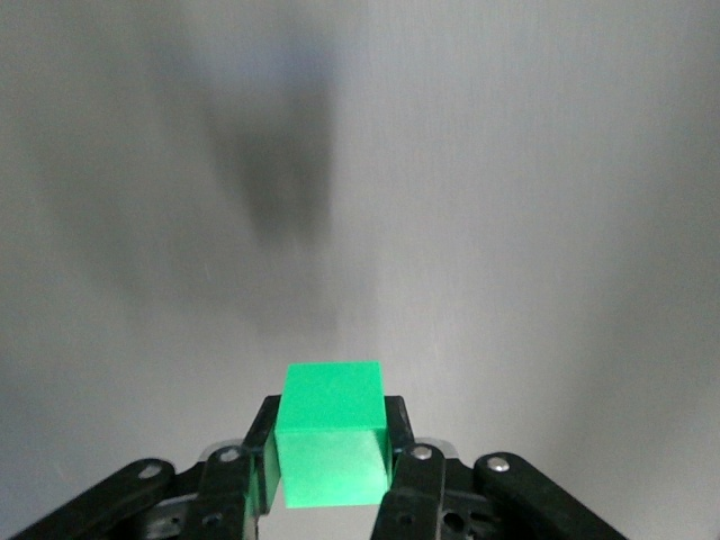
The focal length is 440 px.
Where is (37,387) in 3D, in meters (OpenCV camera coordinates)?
(-0.186, 0.064, 0.247)

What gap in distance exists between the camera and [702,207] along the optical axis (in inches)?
8.81

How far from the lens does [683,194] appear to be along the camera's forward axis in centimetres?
21.9

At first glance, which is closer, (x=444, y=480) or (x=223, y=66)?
(x=444, y=480)

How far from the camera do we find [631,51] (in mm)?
183

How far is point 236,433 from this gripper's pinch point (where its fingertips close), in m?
0.141

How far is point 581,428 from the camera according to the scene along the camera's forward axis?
305 millimetres

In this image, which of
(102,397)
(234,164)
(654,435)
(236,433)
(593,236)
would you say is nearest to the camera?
(234,164)

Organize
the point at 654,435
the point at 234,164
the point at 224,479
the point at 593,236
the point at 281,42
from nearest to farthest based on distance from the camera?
1. the point at 224,479
2. the point at 281,42
3. the point at 234,164
4. the point at 593,236
5. the point at 654,435

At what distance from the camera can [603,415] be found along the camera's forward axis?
30.0cm

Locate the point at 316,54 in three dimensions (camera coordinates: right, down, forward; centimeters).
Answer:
(-1.9, -8.8, 17.4)

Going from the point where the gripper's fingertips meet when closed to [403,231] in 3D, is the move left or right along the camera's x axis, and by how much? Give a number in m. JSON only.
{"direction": "right", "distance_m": 0.030}

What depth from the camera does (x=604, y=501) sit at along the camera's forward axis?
354mm

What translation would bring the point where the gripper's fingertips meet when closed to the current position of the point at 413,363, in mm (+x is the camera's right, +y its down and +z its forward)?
(40, -9, 97)

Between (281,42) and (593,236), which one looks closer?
(281,42)

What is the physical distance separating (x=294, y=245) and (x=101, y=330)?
0.378 ft

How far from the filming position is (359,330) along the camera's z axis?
24.5 centimetres

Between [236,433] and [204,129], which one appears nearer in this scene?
[204,129]

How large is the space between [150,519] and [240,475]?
0.073 feet

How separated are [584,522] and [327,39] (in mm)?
177

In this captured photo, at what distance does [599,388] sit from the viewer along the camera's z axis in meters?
0.286

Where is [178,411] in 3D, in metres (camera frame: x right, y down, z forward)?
(-0.113, 0.083, 0.265)

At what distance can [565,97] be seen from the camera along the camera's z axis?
0.190m

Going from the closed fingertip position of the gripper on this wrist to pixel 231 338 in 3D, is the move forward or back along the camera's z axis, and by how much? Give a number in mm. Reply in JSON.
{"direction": "forward", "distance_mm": 76}

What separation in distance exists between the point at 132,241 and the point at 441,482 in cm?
17.8

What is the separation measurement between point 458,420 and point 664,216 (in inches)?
6.71

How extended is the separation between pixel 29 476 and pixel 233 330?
0.604 feet
